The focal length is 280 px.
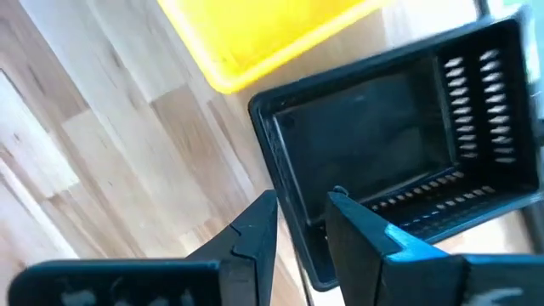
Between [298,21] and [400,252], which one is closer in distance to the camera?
[400,252]

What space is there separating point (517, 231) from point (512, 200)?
0.196 metres

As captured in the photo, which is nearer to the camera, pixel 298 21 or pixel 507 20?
pixel 507 20

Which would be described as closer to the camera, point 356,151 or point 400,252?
point 400,252

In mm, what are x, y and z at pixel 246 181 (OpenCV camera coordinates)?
(-29, 26, 261)

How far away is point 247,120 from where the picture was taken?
25.0 centimetres

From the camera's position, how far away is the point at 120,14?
0.732 ft

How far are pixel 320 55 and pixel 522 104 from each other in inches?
5.40

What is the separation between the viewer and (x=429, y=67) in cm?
21.0

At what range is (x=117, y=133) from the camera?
0.789 ft

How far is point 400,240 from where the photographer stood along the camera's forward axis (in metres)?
0.066

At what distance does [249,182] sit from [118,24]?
17.3 cm

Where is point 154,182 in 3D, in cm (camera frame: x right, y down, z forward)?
(-11.2, 2.6, 25.2)

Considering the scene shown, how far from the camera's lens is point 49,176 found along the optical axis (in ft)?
0.790

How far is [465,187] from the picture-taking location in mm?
195

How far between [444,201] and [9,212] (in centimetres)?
35.7

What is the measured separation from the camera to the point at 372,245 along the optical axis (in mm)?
65
